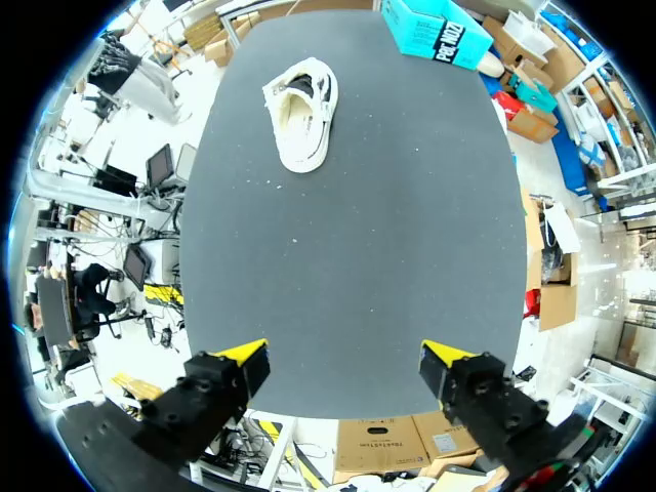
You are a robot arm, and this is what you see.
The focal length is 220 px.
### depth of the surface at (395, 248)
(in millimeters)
approx. 328 millimeters

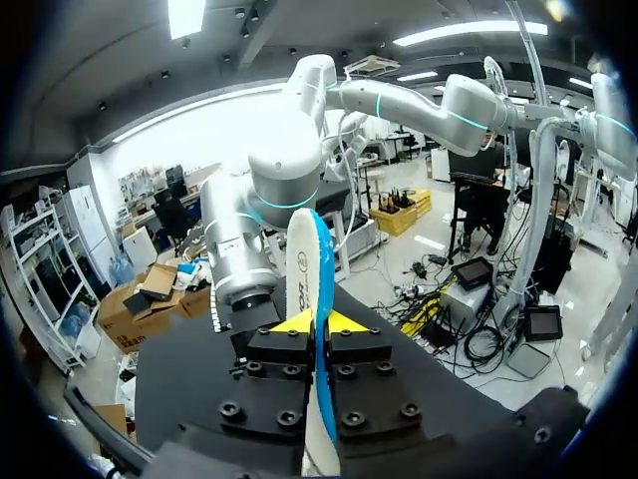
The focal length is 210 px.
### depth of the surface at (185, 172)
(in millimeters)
approx. 3569 millimeters

